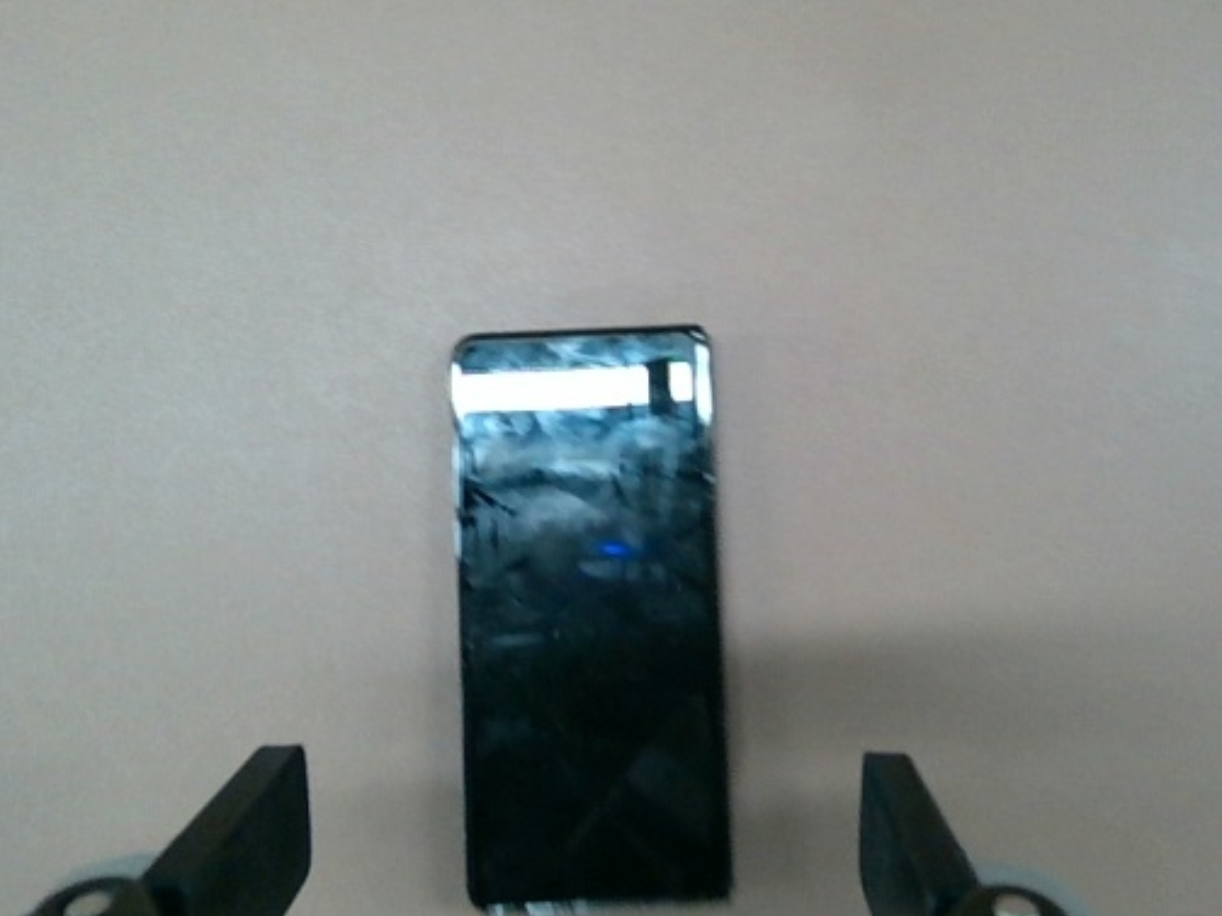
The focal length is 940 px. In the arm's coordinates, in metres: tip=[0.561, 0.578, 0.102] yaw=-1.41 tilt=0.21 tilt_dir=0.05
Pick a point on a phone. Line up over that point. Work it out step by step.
Phone: pixel (591, 654)
Where the gripper would land: (604, 691)
Offset right in the image ≈ -0.003 m
Offset up in the image ≈ 0.010 m
Image right, in the arm's axes = (cos(yaw), sin(yaw)) = (cos(-1.41), sin(-1.41)) = (0.160, -0.987)
Image up, in the arm's axes = (-sin(yaw), cos(yaw)) = (0.987, 0.160)
Move = offset right × image right + offset up × image up = -0.003 × (0.160, -0.987) + 0.010 × (0.987, 0.160) = (0.009, 0.005) m
Goal = tip + move = (0.561, 0.578) + (0.009, 0.005) = (0.570, 0.583) m
Distance to move = √(0.009² + 0.005²) = 0.010 m
Lined up to begin with (within 0.02 m)? 0.010 < 0.02, so yes
